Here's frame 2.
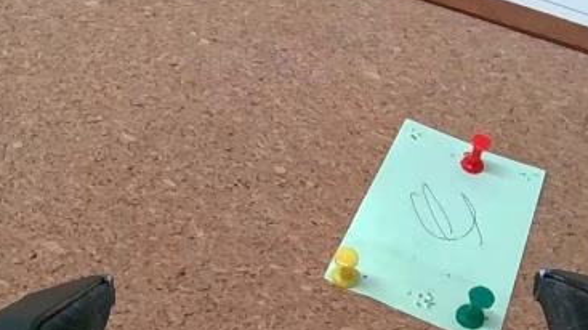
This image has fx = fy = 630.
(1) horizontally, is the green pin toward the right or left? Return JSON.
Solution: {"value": "right"}
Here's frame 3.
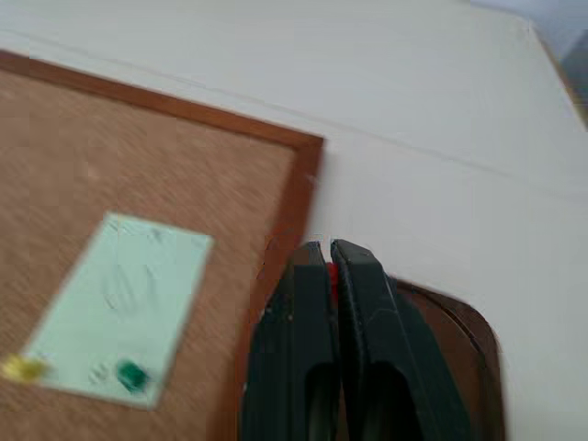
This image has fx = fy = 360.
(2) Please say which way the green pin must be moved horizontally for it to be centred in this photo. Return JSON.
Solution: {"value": "right"}
